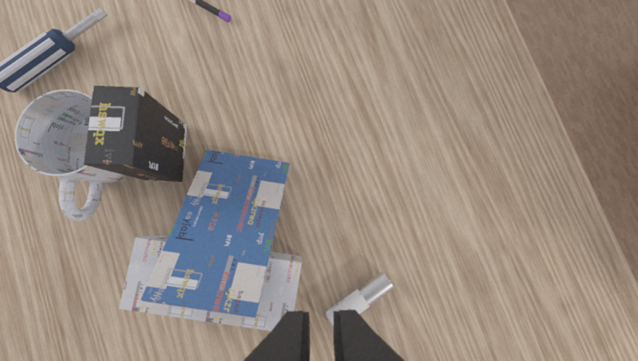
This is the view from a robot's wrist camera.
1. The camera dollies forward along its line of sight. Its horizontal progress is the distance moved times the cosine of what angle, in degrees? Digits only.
82
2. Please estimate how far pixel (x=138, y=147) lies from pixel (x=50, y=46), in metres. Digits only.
0.17
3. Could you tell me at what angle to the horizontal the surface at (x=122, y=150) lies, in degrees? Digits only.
0
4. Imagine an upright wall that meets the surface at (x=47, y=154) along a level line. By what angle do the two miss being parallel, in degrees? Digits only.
1
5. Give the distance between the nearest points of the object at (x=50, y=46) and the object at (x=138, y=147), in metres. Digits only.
0.11
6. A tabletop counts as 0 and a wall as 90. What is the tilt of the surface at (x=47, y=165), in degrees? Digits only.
90
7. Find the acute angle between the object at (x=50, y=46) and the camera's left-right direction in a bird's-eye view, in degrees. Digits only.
42
